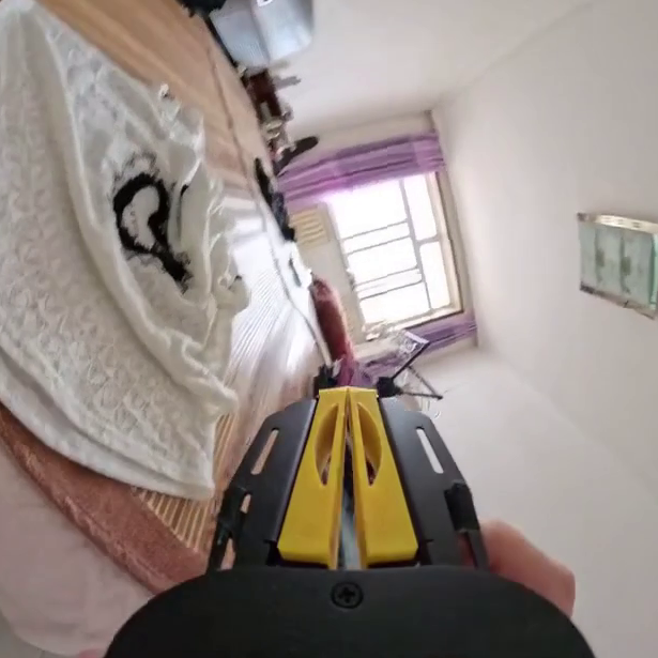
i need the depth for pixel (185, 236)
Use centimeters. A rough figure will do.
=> Pixel (185, 236) sits about 46cm away.
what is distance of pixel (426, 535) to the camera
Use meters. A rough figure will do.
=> Roughly 0.05m from the viewpoint.
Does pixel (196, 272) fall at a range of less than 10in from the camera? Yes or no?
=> No
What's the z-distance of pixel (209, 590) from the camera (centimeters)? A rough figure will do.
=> That's 4cm.
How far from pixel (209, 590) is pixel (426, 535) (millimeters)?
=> ~47mm
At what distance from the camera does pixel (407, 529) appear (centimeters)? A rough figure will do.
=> Approximately 6cm.
